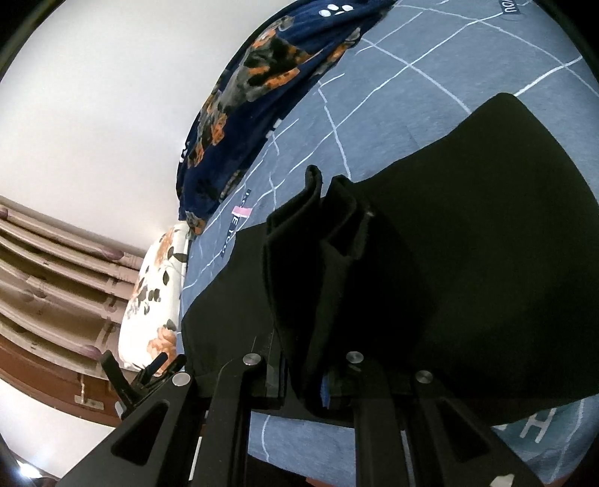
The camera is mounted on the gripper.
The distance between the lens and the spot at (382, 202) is 14.0 centimeters.
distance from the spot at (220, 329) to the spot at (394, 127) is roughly 31.7 centimeters
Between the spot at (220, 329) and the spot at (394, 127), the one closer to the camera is the spot at (394, 127).
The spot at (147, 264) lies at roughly 85.8 centimeters from the camera.
